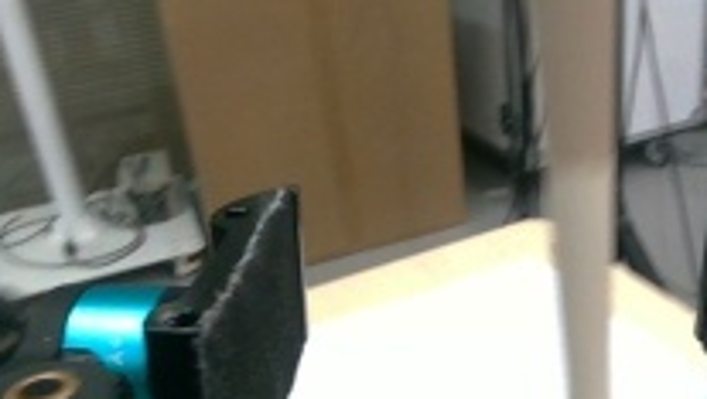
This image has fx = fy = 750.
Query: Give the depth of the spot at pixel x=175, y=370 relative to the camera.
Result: From where the picture was taken, the spot at pixel x=175, y=370 is about 69 mm away.
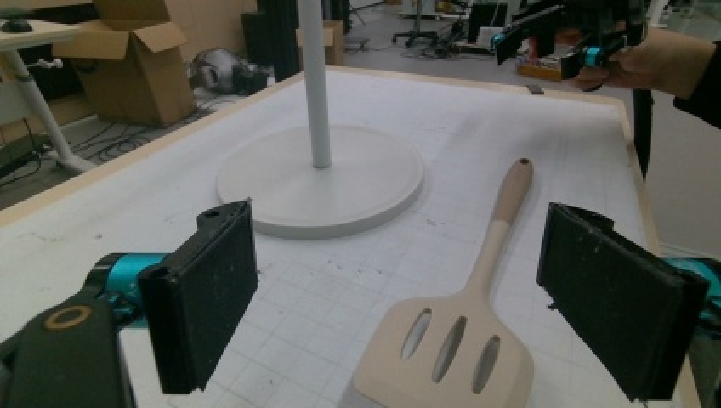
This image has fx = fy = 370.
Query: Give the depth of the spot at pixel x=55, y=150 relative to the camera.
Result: From where the picture was taken, the spot at pixel x=55, y=150 is about 1716 mm away.
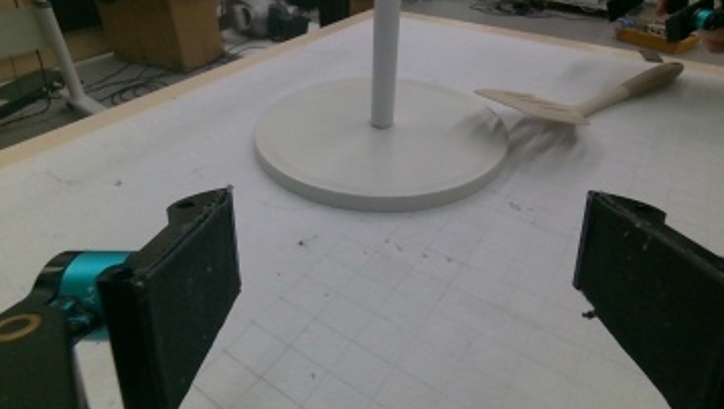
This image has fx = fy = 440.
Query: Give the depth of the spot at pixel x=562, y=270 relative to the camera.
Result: From where the picture was taken, the spot at pixel x=562, y=270 is about 254 mm away.
